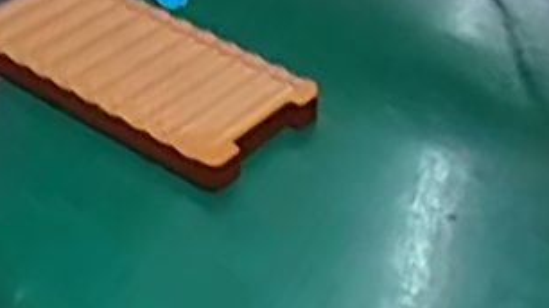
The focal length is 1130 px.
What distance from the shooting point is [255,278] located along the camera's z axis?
0.471 metres

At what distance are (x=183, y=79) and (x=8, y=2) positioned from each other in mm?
112

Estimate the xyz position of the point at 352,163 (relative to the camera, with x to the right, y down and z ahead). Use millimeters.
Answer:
(36, 4, 516)

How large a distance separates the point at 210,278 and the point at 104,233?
0.167 feet

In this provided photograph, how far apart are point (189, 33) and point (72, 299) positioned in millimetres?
168

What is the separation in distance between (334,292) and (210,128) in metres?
0.099

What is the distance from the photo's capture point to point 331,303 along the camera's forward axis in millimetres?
461

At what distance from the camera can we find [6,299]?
1.494 ft

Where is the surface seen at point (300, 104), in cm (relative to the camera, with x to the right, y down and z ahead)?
(1.2, -2.3, 52.5)

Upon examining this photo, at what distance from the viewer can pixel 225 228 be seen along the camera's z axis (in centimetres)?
48.6

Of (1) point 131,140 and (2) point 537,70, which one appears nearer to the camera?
(1) point 131,140

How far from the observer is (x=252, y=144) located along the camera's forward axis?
1.711 ft

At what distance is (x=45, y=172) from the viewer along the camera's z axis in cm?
51.8

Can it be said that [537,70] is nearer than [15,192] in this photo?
No

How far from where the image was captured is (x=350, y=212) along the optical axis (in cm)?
49.6

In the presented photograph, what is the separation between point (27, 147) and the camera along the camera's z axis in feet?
1.737

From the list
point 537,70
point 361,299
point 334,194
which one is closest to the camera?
point 361,299

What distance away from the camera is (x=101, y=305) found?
456mm

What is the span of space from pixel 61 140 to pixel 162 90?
2.00 inches

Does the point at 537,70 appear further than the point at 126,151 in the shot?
Yes

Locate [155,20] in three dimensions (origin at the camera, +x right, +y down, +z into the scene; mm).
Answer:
(-59, -67, 580)

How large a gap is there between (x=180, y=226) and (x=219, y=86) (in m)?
0.079

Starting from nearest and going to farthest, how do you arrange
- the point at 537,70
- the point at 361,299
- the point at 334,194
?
1. the point at 361,299
2. the point at 334,194
3. the point at 537,70
